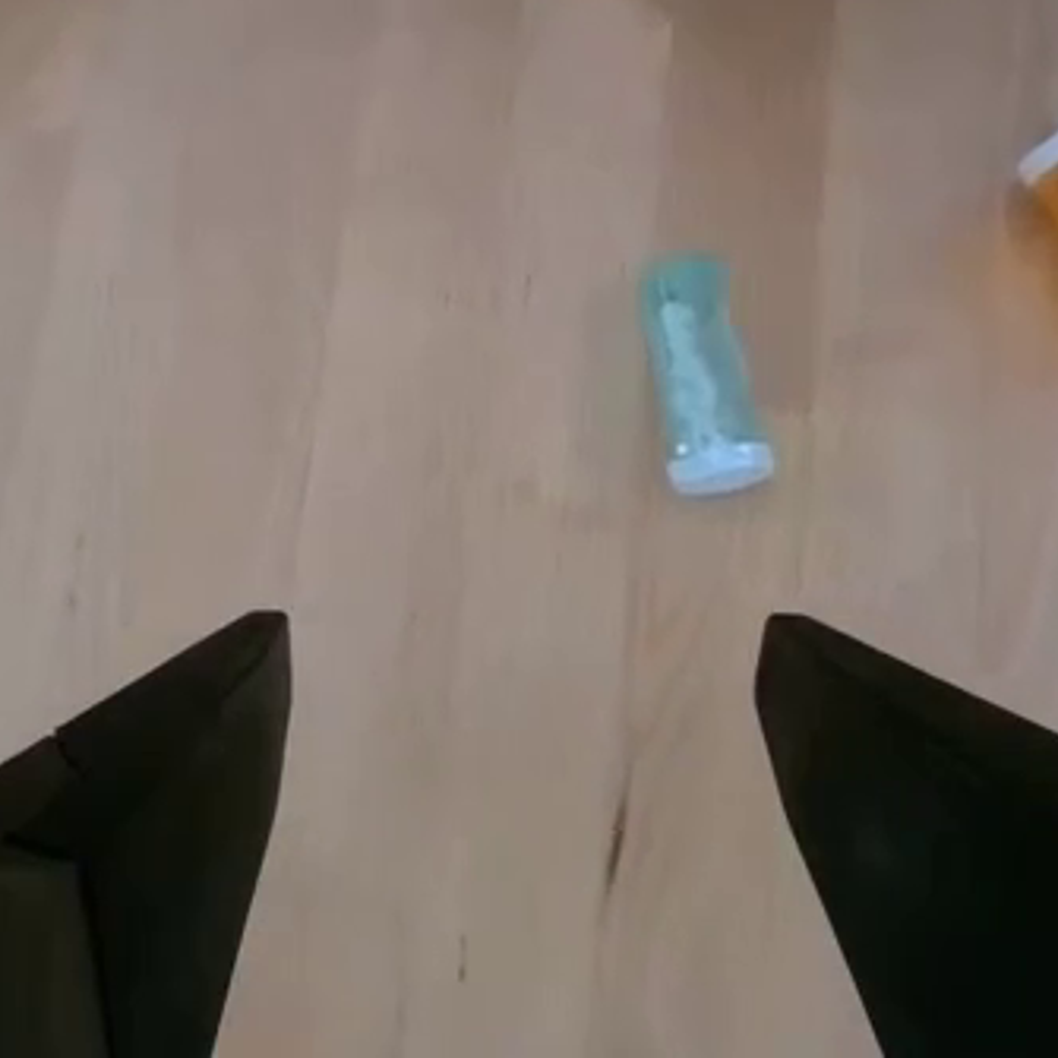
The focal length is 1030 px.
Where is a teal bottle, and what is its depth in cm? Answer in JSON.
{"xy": [702, 380], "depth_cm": 27.8}
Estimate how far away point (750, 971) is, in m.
0.264
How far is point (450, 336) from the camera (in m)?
0.304
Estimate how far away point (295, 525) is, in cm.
29.9
